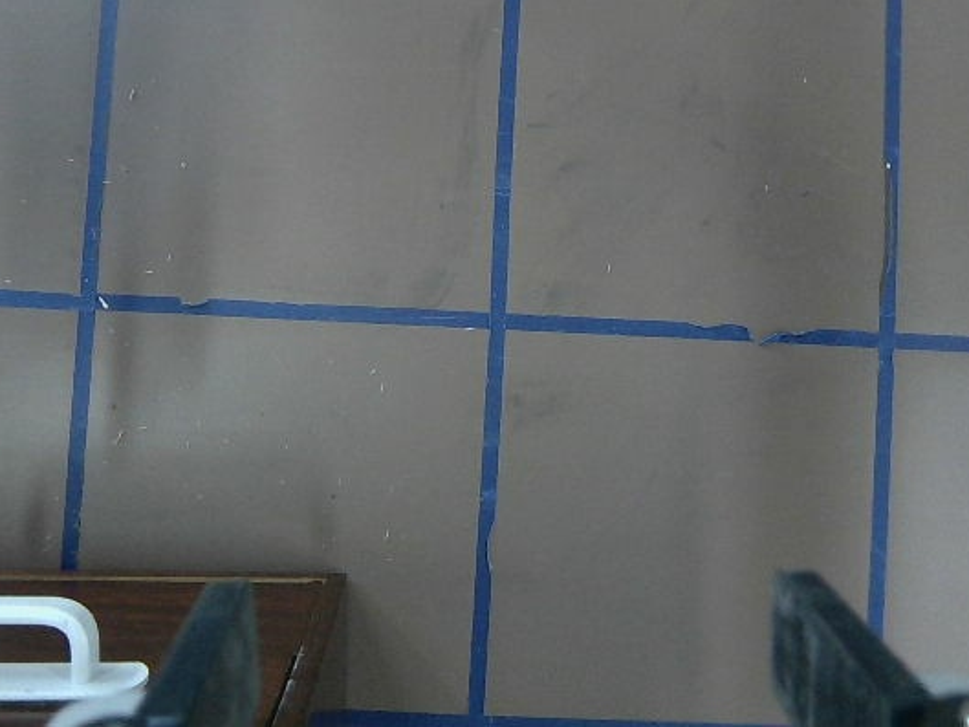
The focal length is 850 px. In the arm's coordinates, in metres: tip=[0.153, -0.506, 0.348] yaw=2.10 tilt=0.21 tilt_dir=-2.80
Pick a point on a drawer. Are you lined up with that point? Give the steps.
Drawer: at (94, 661)
Spot straight below the gripper: (448, 445)
Error right in the image ≈ -0.157 m
Error up in the image ≈ -0.078 m
Image right, in the arm's axes = (cos(yaw), sin(yaw)) = (cos(2.10), sin(2.10)) = (-0.505, 0.863)
Image up, in the arm's axes = (-sin(yaw), cos(yaw)) = (-0.863, -0.505)
Move = error right * image right + error up * image up = -0.157 * (-0.505, 0.863) + (-0.078) * (-0.863, -0.505) = (0.147, -0.096) m
New position = tip + move = (0.153, -0.506) + (0.147, -0.096) = (0.300, -0.602) m
Distance to move = sqrt(0.147^2 + (-0.096)^2) = 0.176 m
Lined up (within 0.02 m)? 0.176 >= 0.02, so no
